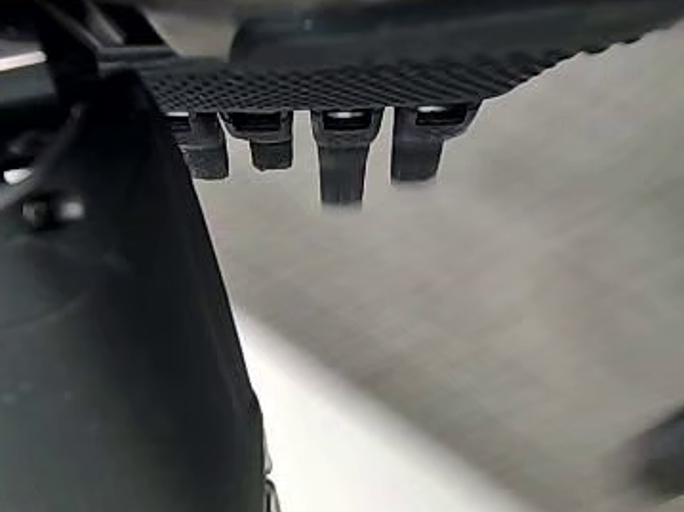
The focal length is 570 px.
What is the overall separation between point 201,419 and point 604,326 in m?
0.600

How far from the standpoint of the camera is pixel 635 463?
607 mm

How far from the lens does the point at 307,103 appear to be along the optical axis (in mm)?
90

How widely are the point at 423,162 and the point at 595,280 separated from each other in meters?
0.507

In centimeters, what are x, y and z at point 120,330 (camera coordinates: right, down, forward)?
(-2.1, 0.7, 5.3)

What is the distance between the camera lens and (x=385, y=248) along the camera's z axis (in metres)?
0.636

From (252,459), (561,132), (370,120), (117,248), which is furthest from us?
(561,132)

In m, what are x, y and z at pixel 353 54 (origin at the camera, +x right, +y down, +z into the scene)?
(0.001, -0.021, 0.062)

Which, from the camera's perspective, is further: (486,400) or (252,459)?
(486,400)

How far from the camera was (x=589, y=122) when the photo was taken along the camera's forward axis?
0.567m

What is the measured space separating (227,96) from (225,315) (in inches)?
1.18

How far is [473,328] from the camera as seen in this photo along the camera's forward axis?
24.66 inches

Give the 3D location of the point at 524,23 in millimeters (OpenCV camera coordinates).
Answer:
(17, -22, 58)

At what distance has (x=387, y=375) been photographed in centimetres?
66.1

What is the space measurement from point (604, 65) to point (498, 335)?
0.276m

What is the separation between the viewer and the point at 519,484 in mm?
642

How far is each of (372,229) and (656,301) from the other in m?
0.282

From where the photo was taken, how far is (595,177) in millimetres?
573

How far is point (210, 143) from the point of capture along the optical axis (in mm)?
117

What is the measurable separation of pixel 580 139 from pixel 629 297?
0.526ft

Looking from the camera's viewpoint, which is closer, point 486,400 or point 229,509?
point 229,509

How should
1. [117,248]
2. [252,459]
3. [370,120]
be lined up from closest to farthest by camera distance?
[117,248]
[252,459]
[370,120]

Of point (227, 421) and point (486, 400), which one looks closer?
point (227, 421)
